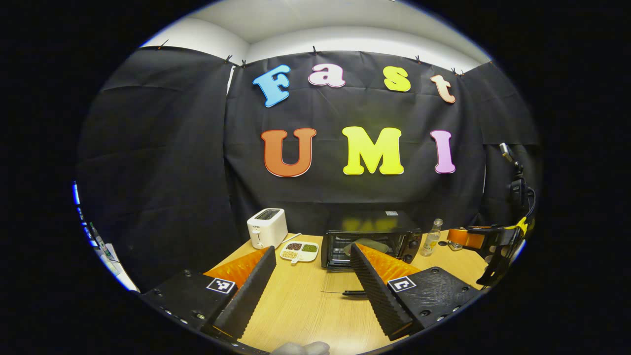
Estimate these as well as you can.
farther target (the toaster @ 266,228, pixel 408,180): pixel 408,180
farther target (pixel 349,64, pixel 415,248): pixel 349,64
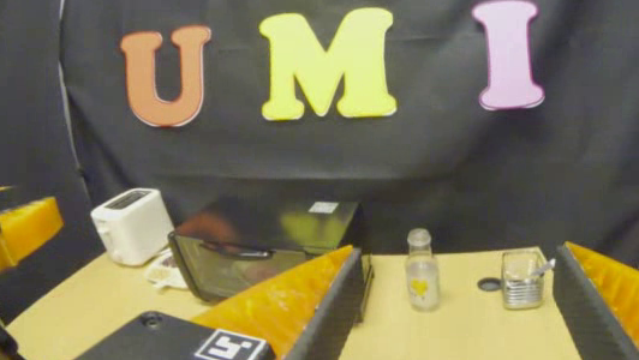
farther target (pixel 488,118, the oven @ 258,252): pixel 488,118
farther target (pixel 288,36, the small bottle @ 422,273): pixel 288,36
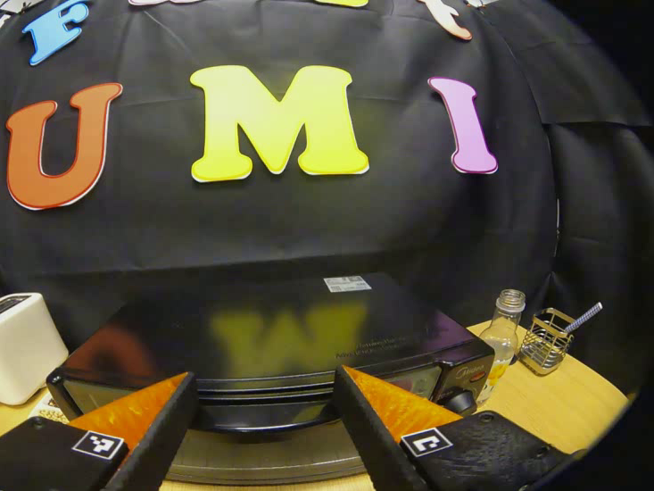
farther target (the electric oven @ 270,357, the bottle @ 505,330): the bottle
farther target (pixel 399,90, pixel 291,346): pixel 399,90
